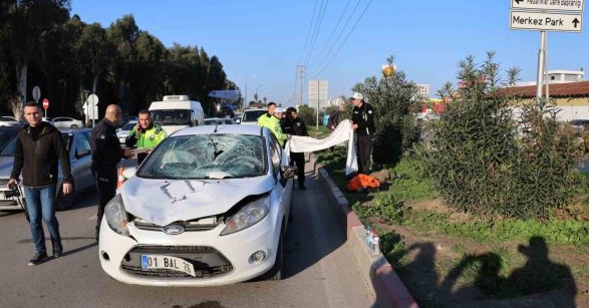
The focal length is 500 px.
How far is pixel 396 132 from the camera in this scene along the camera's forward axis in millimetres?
13096

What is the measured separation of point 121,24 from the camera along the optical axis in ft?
182

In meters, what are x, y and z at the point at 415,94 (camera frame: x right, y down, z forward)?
(3.23, -1.58, 13.43)

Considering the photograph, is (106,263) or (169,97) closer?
(106,263)

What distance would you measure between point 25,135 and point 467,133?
5.30 meters

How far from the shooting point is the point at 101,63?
1919 inches

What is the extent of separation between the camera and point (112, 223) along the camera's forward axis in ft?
15.1

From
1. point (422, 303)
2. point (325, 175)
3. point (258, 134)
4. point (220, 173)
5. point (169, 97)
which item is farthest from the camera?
point (169, 97)

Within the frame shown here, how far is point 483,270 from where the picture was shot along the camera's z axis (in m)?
5.04

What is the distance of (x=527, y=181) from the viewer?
6.15 metres

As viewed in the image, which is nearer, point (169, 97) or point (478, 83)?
point (478, 83)

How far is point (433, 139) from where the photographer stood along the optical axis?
6904 mm

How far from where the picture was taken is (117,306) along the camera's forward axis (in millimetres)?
4415

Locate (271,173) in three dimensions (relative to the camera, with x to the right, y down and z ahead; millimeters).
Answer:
(-250, 206, 5440)

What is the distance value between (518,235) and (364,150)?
16.2 feet

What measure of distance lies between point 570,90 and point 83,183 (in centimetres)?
4418

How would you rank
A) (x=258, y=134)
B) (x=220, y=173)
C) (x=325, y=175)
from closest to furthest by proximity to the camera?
(x=220, y=173), (x=258, y=134), (x=325, y=175)

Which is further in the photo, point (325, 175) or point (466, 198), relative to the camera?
point (325, 175)

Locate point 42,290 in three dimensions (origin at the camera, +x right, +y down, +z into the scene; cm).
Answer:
(-242, 131, 482)

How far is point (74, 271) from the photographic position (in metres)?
5.40

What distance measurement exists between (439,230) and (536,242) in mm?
1143

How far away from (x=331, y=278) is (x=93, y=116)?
2511 cm

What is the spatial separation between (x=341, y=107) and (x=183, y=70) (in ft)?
183
